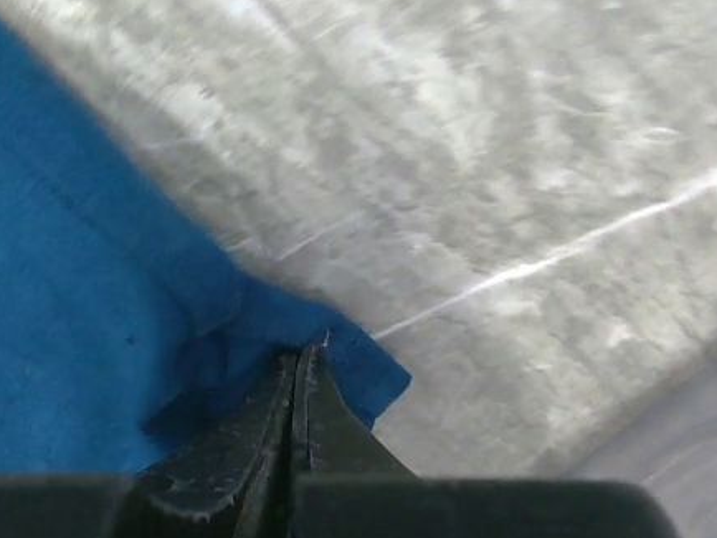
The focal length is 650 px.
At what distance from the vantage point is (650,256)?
177 millimetres

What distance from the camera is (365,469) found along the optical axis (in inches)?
3.15

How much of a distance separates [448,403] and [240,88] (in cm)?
10.2

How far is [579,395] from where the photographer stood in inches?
7.62

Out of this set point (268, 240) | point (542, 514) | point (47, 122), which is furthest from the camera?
point (268, 240)

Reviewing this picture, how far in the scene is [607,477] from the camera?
8.46 inches

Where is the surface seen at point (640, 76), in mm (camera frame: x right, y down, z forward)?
(64, -43, 151)

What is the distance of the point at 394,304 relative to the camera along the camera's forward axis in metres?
0.159

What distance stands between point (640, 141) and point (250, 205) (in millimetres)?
94

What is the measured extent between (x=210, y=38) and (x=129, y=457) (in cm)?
9.8

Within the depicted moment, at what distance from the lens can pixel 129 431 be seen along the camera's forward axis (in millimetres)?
147

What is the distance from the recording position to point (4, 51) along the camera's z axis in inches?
4.25

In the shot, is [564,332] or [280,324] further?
[564,332]

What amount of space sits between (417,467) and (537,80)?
4.33 inches

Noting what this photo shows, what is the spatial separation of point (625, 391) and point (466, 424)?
0.171ft

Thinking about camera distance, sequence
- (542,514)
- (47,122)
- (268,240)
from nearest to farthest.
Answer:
(542,514)
(47,122)
(268,240)

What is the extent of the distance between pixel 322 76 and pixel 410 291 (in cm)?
5.6

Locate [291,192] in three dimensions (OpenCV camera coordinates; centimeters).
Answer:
(-1.4, -1.6, 13.8)

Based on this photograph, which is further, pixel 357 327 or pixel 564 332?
pixel 564 332

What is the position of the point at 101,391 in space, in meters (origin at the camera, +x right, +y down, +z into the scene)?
(-0.057, 0.028, 0.141)

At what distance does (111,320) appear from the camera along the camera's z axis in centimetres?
13.4

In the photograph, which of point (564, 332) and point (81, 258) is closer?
point (81, 258)

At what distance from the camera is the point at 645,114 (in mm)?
156
